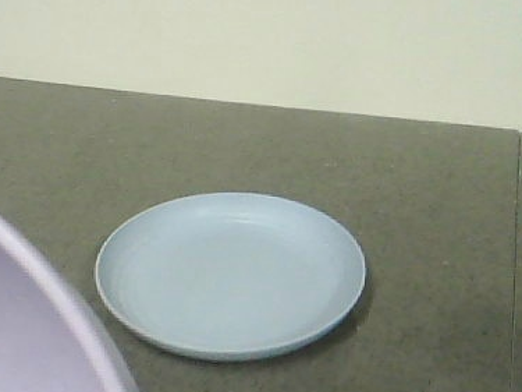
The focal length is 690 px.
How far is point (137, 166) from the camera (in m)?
0.796
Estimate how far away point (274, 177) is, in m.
0.754
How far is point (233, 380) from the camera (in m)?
0.510
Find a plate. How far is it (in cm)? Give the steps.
Location: (227, 276)
Opposite edges: (95, 276), (364, 276)
Size in the image = 364 - 95 = 269 px
Actual size ≈ 22.0 cm
Distance from the camera = focal length · actual size / size in the image = 690 · 22.0 / 269 = 56.4 cm
